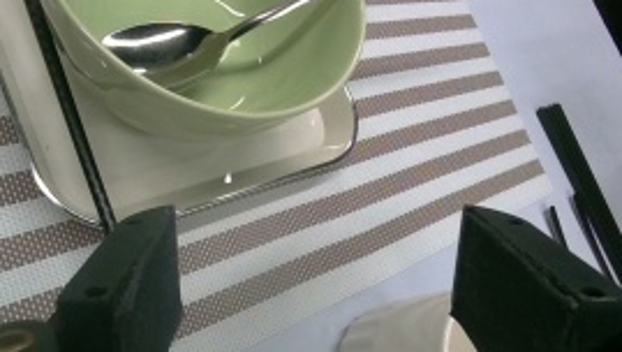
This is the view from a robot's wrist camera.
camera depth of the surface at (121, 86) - 15.1 cm
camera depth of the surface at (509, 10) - 41.0 cm
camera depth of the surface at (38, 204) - 17.6 cm
